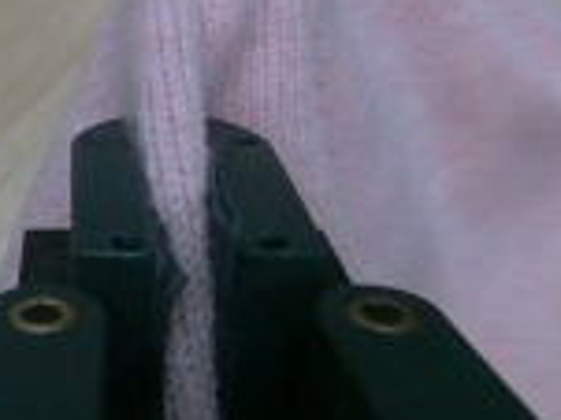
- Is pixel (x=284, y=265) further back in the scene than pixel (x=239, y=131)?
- no
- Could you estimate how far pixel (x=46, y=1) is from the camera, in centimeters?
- 22.1 cm
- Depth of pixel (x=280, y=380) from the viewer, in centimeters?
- 8.5 cm
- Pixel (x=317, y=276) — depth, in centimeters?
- 8.2 cm
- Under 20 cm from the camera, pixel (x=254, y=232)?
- yes
